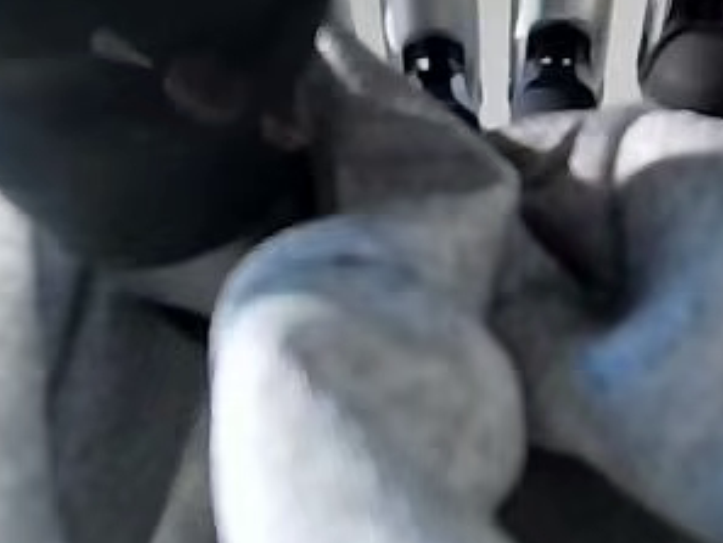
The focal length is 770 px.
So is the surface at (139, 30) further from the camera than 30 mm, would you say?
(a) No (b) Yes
b

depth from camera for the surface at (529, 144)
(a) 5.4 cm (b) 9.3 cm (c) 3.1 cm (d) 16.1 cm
b

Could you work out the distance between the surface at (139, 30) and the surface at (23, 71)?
1.0 cm

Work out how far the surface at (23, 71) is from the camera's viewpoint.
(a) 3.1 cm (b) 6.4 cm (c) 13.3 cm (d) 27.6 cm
b

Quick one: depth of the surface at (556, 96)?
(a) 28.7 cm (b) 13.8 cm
b

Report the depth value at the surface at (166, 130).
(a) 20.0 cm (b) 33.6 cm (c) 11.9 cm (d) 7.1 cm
d

